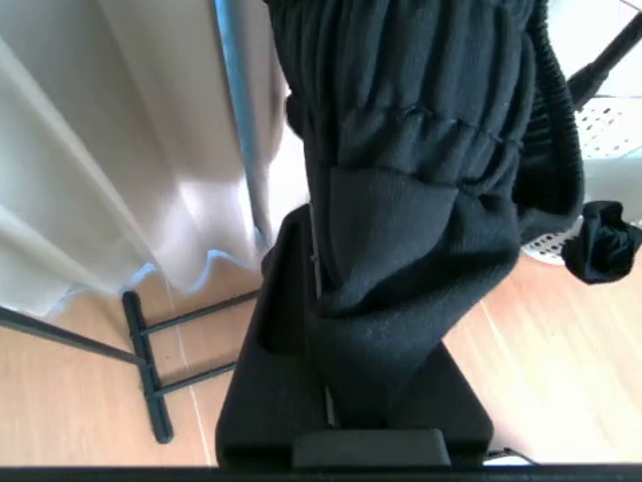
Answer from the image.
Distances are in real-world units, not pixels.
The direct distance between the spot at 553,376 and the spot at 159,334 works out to 108.7 centimetres.
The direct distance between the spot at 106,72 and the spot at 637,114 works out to 114.8 centimetres.
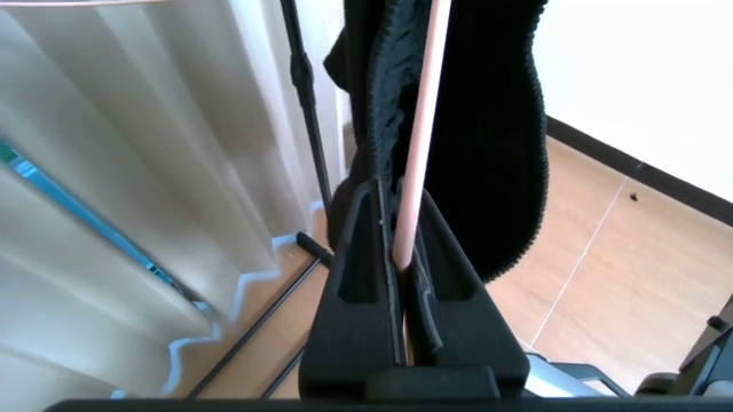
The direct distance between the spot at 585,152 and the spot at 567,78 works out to 32.0 centimetres.
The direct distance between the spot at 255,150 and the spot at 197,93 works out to 22.2 centimetres.
